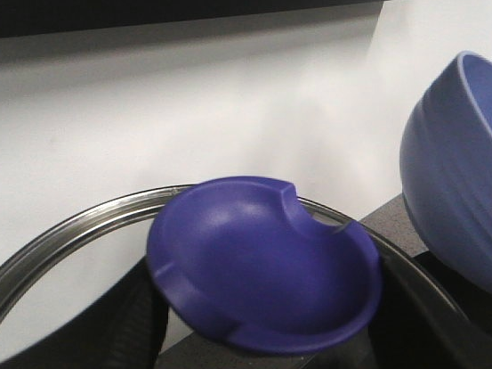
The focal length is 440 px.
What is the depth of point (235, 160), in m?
0.396
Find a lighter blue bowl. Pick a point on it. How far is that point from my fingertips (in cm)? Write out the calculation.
Where the fingertips would meet: pixel (271, 284), depth ≈ 11.6 cm
Lighter blue bowl: pixel (468, 195), depth ≈ 18.4 cm
Ahead = object depth - fingertip depth = 18.4 - 11.6 = 6.8 cm
Right of the fingertips ≈ 8.2 cm
Down from the fingertips ≈ -1.8 cm
Straight-line distance = sqrt(ahead^2 + right^2 + down^2) = sqrt(6.8^2 + 8.2^2 + (-1.8)^2) = 10.8 cm
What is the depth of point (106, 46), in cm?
27.8
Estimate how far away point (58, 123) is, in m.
0.271
